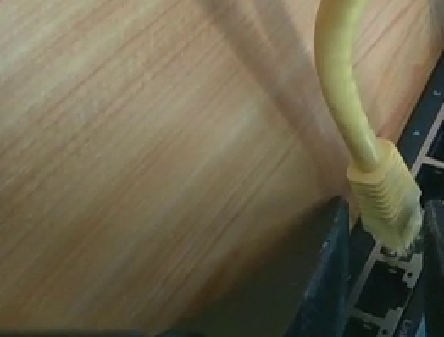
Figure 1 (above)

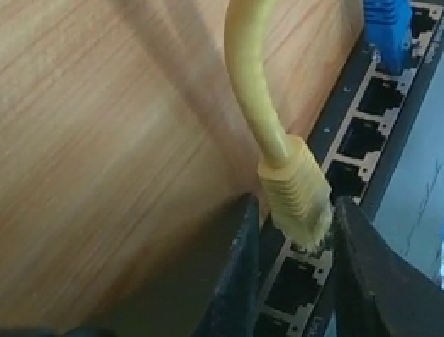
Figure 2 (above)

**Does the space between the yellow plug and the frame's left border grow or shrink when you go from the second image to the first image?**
grow

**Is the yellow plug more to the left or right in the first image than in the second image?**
right

